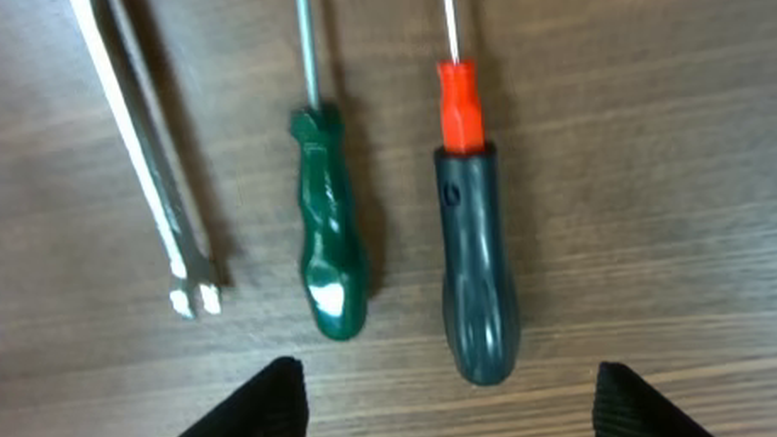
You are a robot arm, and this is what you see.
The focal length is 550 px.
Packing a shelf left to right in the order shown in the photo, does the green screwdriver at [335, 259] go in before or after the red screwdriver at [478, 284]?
Before.
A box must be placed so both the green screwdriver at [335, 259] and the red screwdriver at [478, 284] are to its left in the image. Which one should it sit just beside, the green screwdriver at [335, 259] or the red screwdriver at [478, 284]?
The red screwdriver.
